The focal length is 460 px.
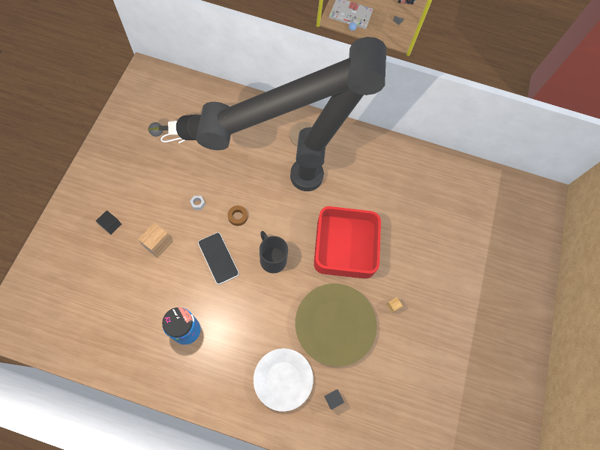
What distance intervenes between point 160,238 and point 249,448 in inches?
27.96

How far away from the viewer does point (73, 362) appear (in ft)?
4.028

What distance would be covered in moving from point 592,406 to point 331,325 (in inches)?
25.55

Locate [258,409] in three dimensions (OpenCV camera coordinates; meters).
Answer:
(-0.109, 0.486, 1.214)

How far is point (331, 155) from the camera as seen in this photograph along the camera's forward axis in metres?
1.504

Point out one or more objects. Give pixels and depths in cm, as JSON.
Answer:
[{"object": "nut", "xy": [200, 205], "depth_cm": 139.1}, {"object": "bin", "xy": [347, 242], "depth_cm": 139.5}, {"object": "cube", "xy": [394, 304], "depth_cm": 130.8}]

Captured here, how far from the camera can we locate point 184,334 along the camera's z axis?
1.143 m

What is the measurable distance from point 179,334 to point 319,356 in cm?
38.1

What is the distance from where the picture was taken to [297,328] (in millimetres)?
1281

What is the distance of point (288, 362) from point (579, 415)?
0.722m

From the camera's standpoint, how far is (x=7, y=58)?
7.751 ft

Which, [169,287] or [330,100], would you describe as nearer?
[330,100]

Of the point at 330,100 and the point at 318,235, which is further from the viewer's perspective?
the point at 318,235

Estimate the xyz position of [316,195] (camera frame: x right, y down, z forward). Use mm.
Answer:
(51, -93, 1449)

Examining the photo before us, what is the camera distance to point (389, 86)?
1.367 metres

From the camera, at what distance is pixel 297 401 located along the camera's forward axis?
1.214 meters

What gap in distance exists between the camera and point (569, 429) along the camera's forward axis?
112.7 cm

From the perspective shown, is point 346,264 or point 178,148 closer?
point 346,264
